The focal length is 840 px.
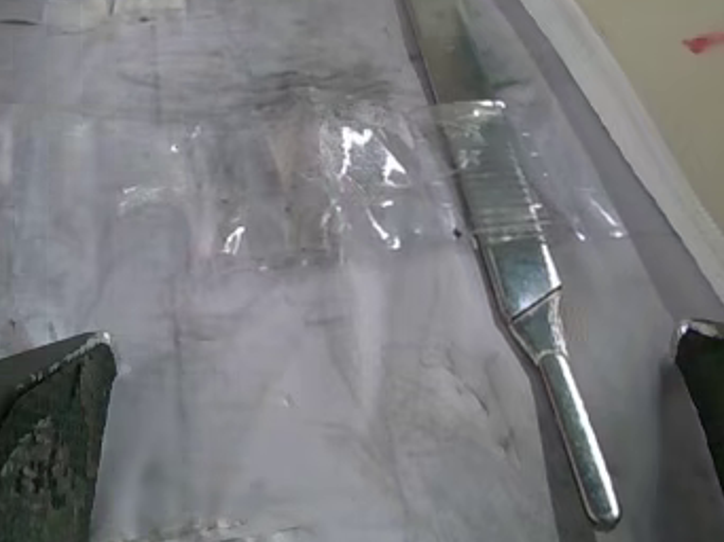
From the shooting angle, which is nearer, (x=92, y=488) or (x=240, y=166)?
(x=92, y=488)

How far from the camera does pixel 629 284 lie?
11.3 centimetres

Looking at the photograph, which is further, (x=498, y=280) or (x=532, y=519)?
(x=498, y=280)

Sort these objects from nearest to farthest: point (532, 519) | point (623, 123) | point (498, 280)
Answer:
point (532, 519)
point (498, 280)
point (623, 123)

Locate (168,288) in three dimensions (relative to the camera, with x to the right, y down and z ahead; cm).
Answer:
(-2.6, 0.2, 10.9)

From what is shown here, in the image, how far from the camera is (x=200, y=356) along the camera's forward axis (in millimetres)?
102

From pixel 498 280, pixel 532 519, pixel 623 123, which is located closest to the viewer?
pixel 532 519

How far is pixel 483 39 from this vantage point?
15.2 centimetres

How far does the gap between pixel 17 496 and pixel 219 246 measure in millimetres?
51

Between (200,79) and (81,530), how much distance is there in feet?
0.26

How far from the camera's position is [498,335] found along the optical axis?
106 millimetres

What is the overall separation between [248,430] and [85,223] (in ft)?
0.13

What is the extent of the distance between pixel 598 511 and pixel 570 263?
0.04 m

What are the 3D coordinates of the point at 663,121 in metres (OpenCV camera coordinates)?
(0.052, -0.026, 0.148)

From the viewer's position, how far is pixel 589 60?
0.15 m

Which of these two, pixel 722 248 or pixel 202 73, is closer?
pixel 722 248

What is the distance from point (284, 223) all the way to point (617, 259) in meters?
0.05

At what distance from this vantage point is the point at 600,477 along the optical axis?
9.5cm

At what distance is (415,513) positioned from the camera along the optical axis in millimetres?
89

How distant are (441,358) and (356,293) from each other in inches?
0.57

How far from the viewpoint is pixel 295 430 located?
9.6 centimetres

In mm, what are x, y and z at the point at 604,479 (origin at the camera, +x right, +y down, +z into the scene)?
(27, 23, 95)

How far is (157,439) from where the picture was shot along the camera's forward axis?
96mm
